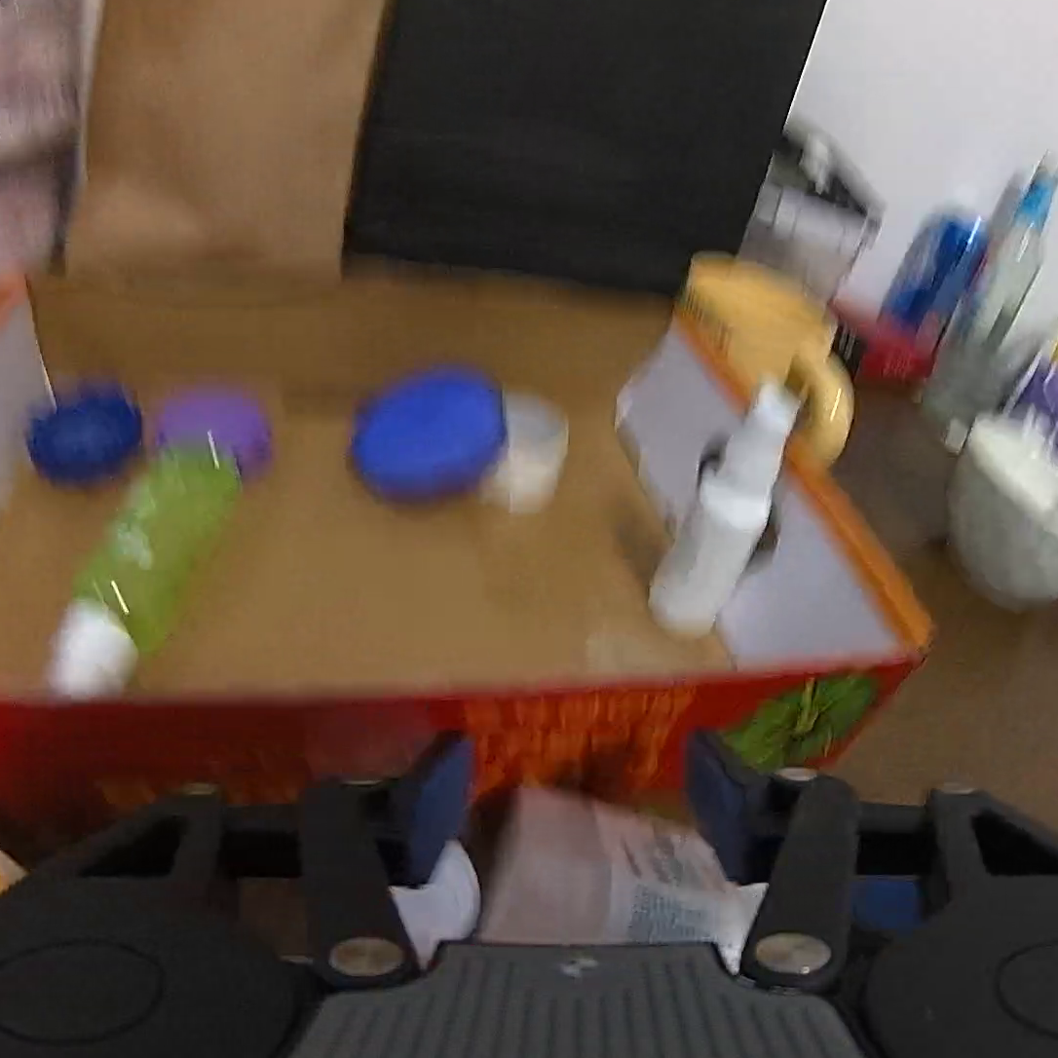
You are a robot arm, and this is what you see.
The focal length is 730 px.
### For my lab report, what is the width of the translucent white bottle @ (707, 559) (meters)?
0.028 metres

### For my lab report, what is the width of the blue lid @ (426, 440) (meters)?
0.067 metres

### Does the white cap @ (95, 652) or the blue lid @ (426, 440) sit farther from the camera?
the blue lid

